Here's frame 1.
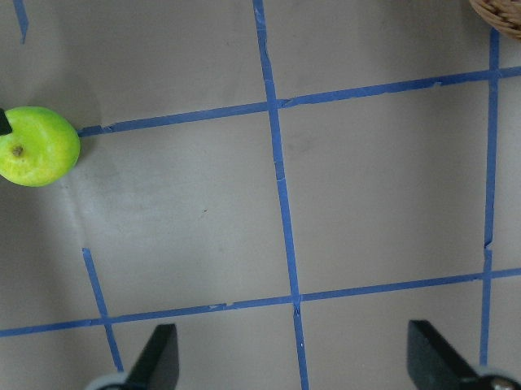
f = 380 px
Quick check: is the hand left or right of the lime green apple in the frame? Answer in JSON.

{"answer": "right"}

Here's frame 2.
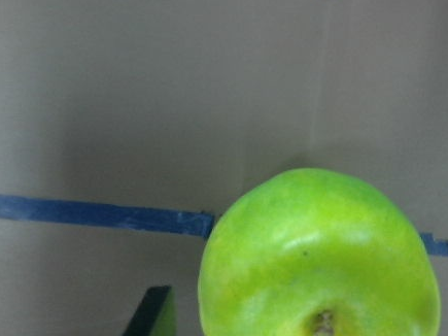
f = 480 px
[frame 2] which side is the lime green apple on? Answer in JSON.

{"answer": "right"}

